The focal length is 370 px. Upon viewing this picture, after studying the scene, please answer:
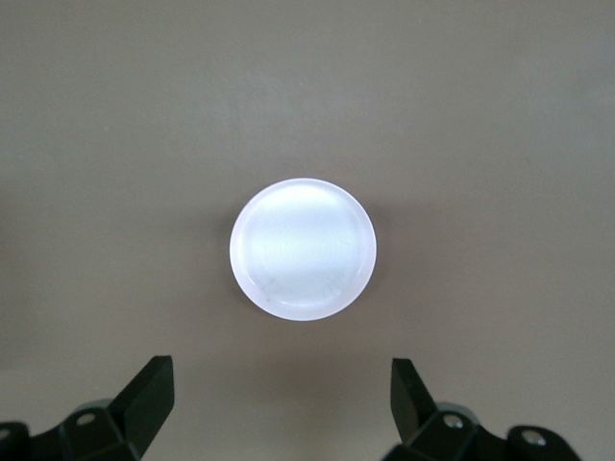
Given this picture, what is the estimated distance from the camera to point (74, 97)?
1.436 ft

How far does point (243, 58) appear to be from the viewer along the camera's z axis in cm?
44.1

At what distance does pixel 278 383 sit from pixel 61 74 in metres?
0.48

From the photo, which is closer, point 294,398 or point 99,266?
point 99,266

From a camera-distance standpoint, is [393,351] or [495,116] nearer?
[495,116]

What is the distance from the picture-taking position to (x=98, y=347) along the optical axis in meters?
0.50

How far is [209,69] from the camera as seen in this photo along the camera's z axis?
44.1cm

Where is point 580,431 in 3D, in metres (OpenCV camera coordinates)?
(0.413, 0.304, 0.562)

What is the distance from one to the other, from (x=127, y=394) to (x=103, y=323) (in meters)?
0.43

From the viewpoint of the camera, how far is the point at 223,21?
0.43 metres

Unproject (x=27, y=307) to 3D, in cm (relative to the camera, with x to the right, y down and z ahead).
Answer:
(-36.9, 9.9, 48.1)

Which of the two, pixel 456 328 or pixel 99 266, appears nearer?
pixel 99 266

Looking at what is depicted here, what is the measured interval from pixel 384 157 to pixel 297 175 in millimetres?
113

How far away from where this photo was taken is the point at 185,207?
47.0 centimetres

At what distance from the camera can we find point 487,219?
1.625 feet

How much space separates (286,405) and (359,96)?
1.417ft

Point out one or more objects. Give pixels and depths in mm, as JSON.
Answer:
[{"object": "white plate", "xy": [303, 248], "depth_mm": 487}]

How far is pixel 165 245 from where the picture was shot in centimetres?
47.7
